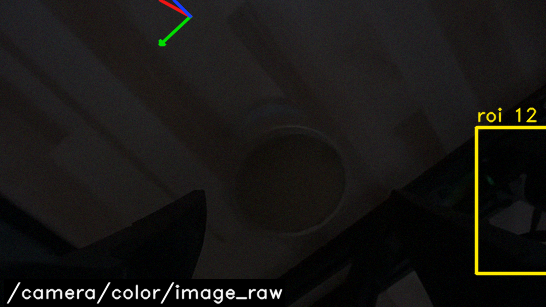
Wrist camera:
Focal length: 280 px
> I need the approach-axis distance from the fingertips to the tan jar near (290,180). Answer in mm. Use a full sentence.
Along the gripper's pointing direction, the tan jar near (290,180) lies ahead of the fingertips by 20 millimetres.
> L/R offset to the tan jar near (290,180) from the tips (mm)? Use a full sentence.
The lateral shift required before the jaws line up with the tan jar near (290,180) is 4 millimetres left.
